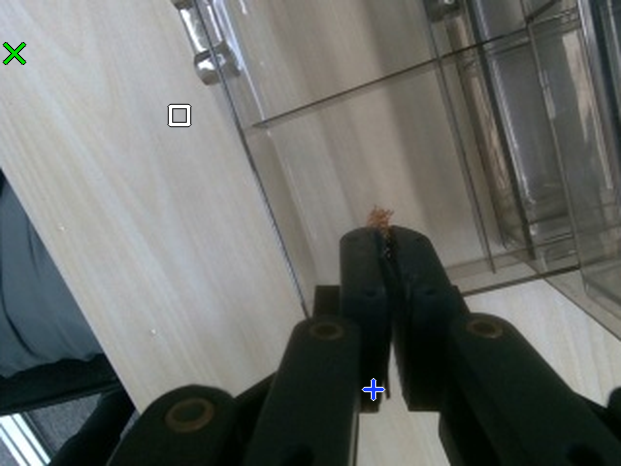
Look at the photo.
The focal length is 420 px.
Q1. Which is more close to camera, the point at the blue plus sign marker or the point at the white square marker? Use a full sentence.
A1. When the point at the blue plus sign marker and the point at the white square marker are compared by distance to the camera, the closer is the point at the blue plus sign marker.

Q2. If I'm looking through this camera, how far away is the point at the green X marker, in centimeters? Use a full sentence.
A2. In this image, the depth of the point at the green X marker is roughly 20.0 centimeters.

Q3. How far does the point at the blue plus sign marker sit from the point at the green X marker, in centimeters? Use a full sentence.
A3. The distance separating the point at the green X marker and the point at the blue plus sign marker is roughly 21.9 centimeters.

